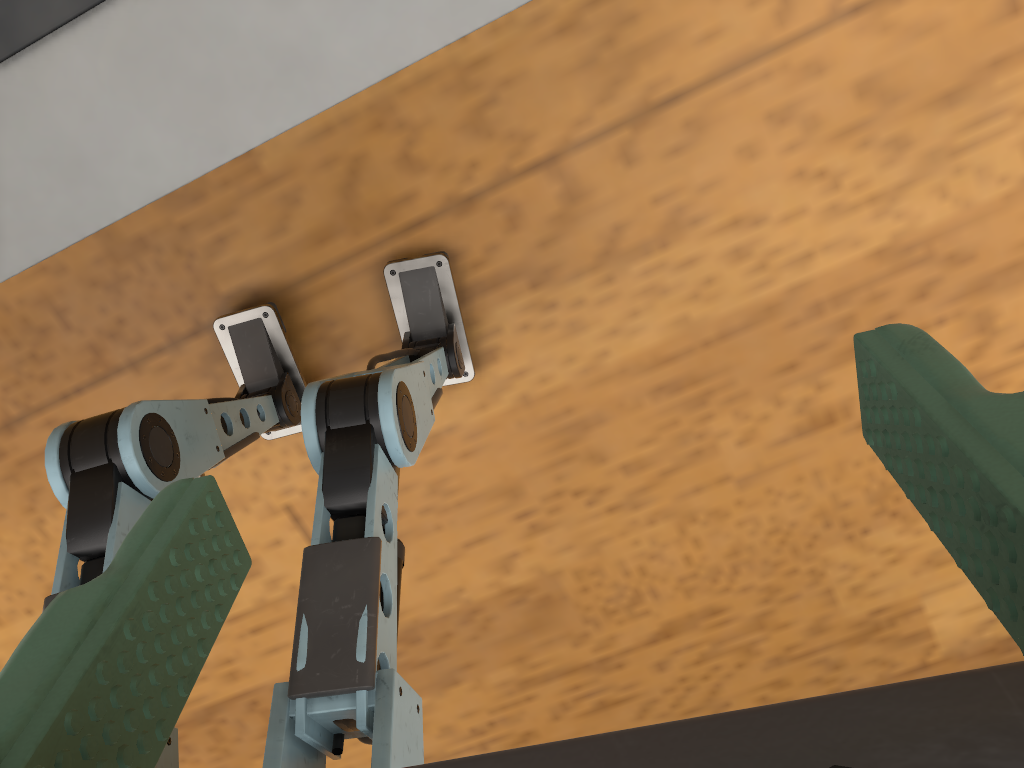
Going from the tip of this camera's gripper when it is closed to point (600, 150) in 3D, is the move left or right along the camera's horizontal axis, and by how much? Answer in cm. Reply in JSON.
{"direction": "right", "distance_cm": 11.4}

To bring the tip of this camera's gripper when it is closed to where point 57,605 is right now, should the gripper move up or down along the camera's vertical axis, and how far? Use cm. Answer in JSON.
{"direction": "down", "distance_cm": 1.9}

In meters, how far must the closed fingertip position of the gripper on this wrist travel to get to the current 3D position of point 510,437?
1.188

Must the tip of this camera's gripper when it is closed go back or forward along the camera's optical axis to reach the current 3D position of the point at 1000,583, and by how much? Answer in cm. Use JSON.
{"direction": "back", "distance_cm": 4.9}

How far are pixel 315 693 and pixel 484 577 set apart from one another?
0.823 m

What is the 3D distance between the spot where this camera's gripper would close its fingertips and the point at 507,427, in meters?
1.180

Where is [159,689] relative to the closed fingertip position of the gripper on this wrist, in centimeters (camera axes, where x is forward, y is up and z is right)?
(-2.8, -3.1, -5.4)

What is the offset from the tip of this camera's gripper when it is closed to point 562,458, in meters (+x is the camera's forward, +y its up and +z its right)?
(1.200, -0.103, 0.075)

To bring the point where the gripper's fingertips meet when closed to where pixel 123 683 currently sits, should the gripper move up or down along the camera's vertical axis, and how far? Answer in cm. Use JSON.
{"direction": "down", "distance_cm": 2.8}

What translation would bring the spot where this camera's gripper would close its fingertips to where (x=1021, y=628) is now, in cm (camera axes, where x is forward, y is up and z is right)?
(-5.2, -1.6, 5.5)

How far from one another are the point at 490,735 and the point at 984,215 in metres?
1.178

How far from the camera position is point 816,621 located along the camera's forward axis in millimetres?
1474

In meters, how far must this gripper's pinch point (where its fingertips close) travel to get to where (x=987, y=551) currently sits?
0.072

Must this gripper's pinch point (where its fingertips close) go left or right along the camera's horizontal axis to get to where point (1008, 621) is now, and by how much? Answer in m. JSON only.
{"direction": "right", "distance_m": 0.055}

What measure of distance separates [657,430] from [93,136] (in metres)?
1.104

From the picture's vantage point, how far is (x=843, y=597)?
1.452 metres

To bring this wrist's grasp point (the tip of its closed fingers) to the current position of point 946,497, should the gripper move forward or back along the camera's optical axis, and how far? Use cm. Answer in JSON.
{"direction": "back", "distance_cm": 3.8}

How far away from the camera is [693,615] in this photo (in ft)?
4.833

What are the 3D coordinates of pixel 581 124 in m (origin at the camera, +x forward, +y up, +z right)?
(1.145, 0.340, 0.091)

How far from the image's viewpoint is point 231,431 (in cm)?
103.5
